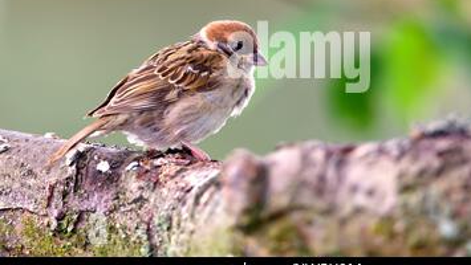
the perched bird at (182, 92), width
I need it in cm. 5.6
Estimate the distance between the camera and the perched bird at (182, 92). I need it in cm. 75.5
